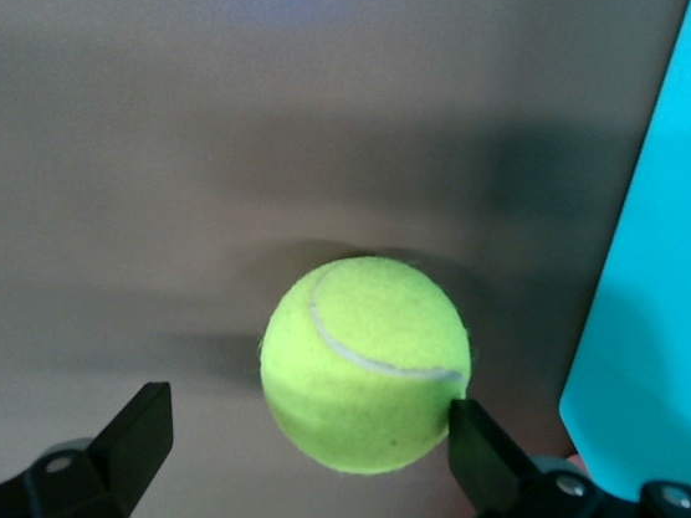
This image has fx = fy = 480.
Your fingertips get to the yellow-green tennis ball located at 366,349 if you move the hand 1 in to the right, 1 in up and 1 in back.
